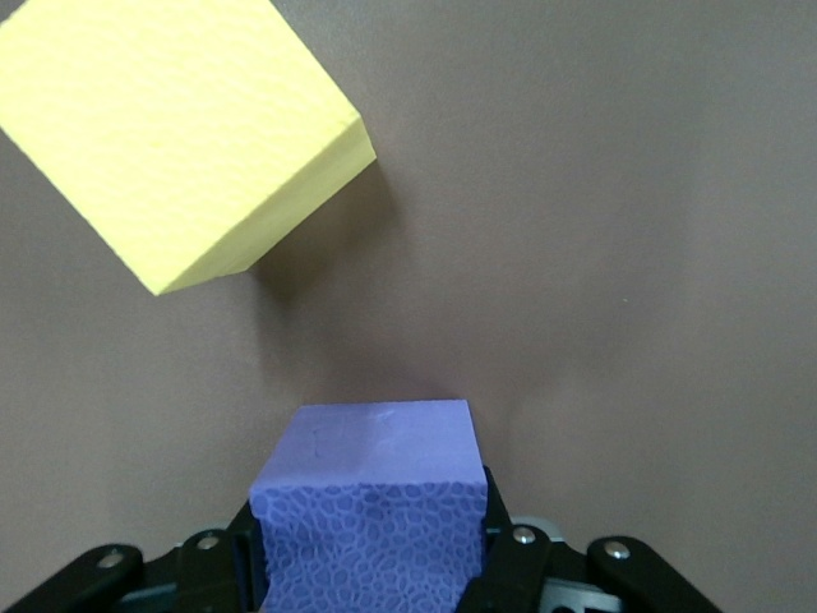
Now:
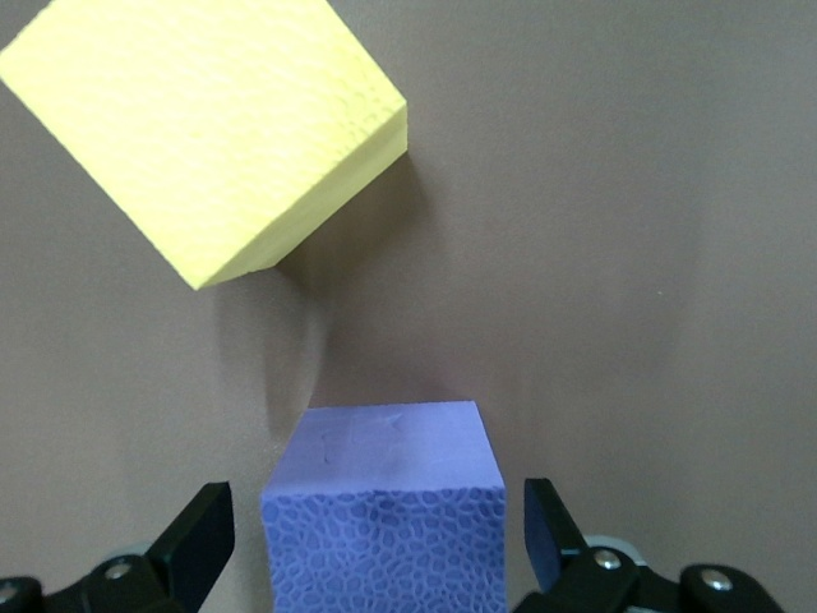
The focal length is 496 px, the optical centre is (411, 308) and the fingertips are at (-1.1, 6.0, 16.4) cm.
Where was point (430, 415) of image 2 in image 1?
[421, 413]
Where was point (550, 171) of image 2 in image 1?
[517, 180]
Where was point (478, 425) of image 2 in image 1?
[466, 423]
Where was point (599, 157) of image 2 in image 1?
[565, 167]
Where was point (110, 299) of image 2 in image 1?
[84, 301]
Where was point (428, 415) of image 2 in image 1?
[419, 413]
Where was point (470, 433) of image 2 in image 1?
[458, 430]
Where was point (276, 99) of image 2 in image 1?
[232, 111]
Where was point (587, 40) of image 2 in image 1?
[553, 52]
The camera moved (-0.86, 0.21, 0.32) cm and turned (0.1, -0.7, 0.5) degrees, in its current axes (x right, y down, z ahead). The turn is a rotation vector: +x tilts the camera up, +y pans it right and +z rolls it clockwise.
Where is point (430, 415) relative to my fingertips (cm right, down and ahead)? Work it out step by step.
In image 1: (421, 413)
Lens distortion: small
Without the rotation = (421, 413) rotated by (-0.1, 0.7, -0.5) degrees = (428, 414)
Shift in x = 428 − 430 = -2 px, too small to triangulate
Depth ≈ 16.5 cm
Right of the camera = (x − centre x) × depth ÷ focal length = (430 − 411) × 16.5 ÷ 496 = 0.6 cm
Down from the camera = (y − centre y) × depth ÷ focal length = (415 − 308) × 16.5 ÷ 496 = 3.6 cm
Offset = (right, down, depth) − fingertips = (0.6, 3.6, 16.5) − (-1.1, 6.0, 16.4) = (1.7, -2.4, 0.1) cm
Would closing now pinch that exact spot? no
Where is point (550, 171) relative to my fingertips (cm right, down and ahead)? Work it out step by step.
In image 1: (517, 180)
Lens distortion: small
Without the rotation = (517, 180) rotated by (-0.1, 0.7, -0.5) degrees = (522, 180)
Shift in x = 522 − 550 = -28 px
Pixels from centre = 522 − 411 = 111 px
Depth = (focal length × move right − pixels from centre × move ahead) ÷ shift = (496 × (-0.86) − 111 × 0.32) ÷ (-28) = (-426.56 − 35.52) ÷ (-28) = -462.08 ÷ (-28) = 16.5 cm
Right of the camera = (x − centre x) × depth ÷ focal length = (550 − 411) × 16.5 ÷ 496 = 4.6 cm
Down from the camera = (y − centre y) × depth ÷ focal length = (171 − 308) × 16.5 ÷ 496 = -4.6 cm
Offset = (right, down, depth) − fingertips = (4.6, -4.6, 16.5) − (-1.1, 6.0, 16.4) = (5.7, -10.6, 0.1) cm
Would closing now pinch that exact spot? no
